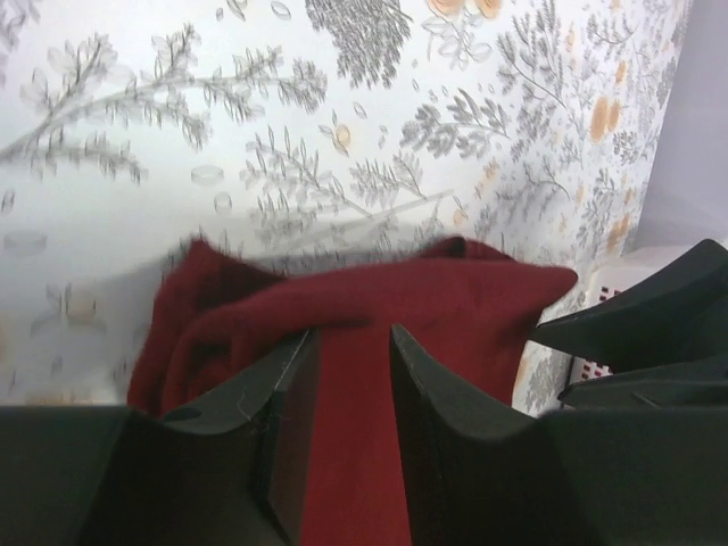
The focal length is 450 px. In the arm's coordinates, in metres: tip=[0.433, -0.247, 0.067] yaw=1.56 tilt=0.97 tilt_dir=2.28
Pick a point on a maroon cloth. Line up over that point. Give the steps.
Maroon cloth: pixel (471, 304)
Spot straight below the gripper: (322, 320)
Gap right in the image ≈ 0.095 m
Gap up in the image ≈ -0.019 m (as if seen from straight overhead; perspective puts the point's pixel above the landing spot)
Image right, in the arm's axes = (cos(yaw), sin(yaw)) = (cos(1.56), sin(1.56)) = (0.011, 1.000)
Image up, in the arm's axes = (-sin(yaw), cos(yaw)) = (-1.000, 0.011)
Move = gap right × image right + gap up × image up = 0.095 × (0.011, 1.000) + (-0.019) × (-1.000, 0.011) = (0.020, 0.095) m
Goal = tip + move = (0.433, -0.247) + (0.020, 0.095) = (0.453, -0.152) m
Length of the move = √(0.020² + 0.095²) = 0.097 m
Lined up before moving (within 0.02 m)? 0.097 ≥ 0.02, so no
